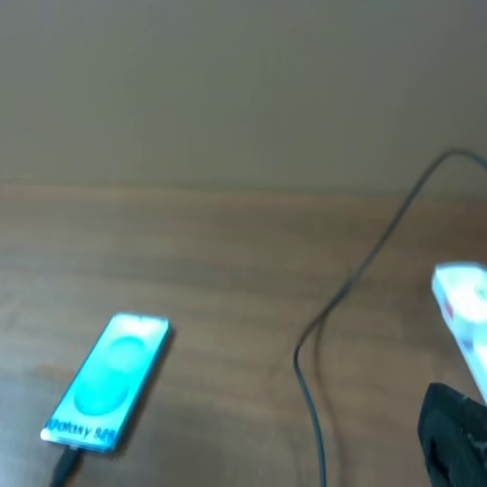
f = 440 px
(1) What's the offset between my fingertips and the phone, per axis of my own frame?
Solution: 101mm left, 218mm down, 206mm forward.
